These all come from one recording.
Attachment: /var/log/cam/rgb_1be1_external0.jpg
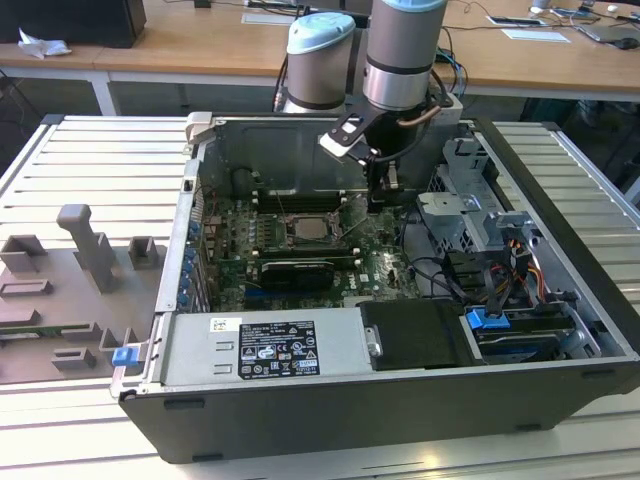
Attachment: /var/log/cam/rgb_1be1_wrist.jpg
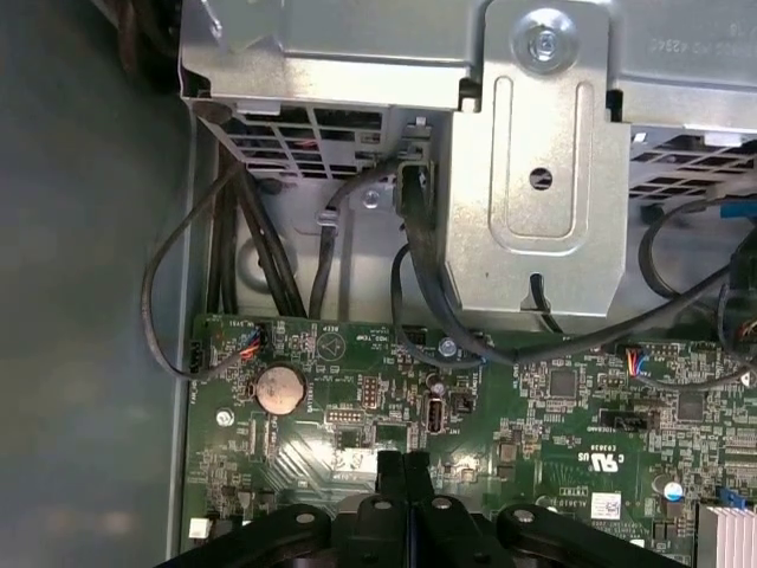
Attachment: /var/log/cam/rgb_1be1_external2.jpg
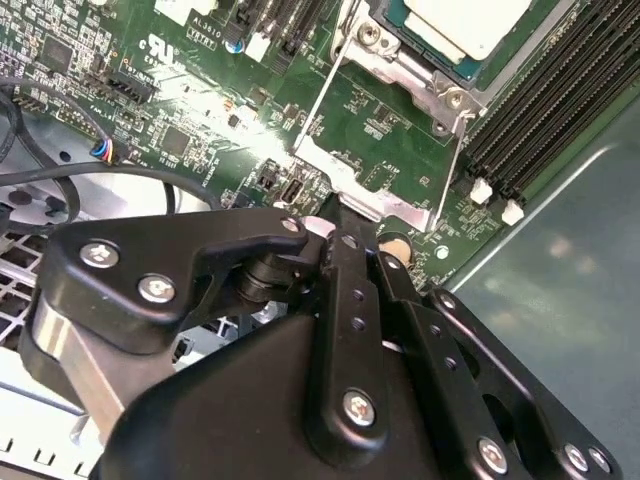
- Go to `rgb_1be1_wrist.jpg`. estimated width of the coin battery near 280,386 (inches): 0.8
